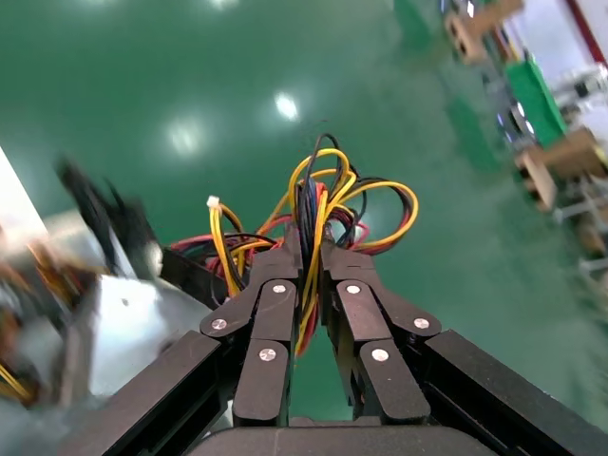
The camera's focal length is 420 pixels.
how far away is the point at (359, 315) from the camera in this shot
10.3 cm
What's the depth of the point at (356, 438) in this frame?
6.5 cm
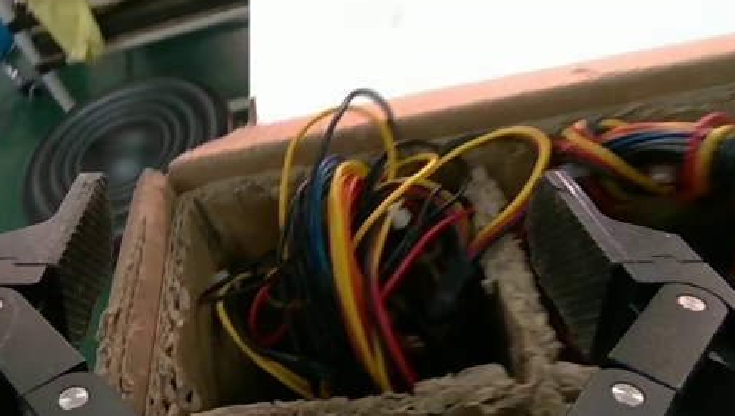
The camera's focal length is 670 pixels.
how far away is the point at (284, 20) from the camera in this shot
73.2 cm
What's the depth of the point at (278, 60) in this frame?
69.3 cm
